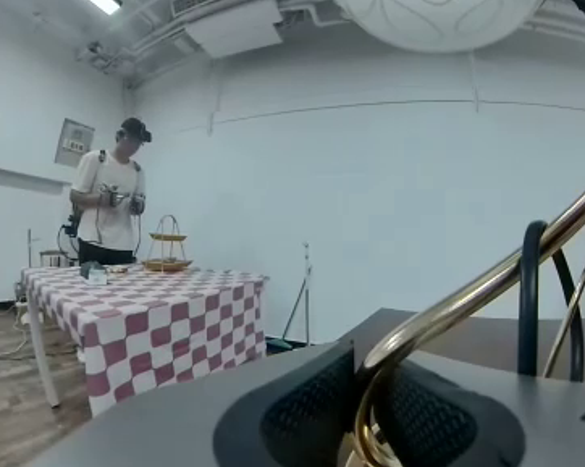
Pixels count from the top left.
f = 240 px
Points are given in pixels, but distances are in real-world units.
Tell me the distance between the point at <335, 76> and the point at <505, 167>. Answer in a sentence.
As the crow flies, the point at <335, 76> to the point at <505, 167> is 1.67 m.

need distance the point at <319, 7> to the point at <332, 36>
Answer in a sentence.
The Euclidean distance from the point at <319, 7> to the point at <332, 36> measures 0.40 m.

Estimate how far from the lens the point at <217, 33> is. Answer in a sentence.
The camera sees the point at <217, 33> at a depth of 1.93 m.

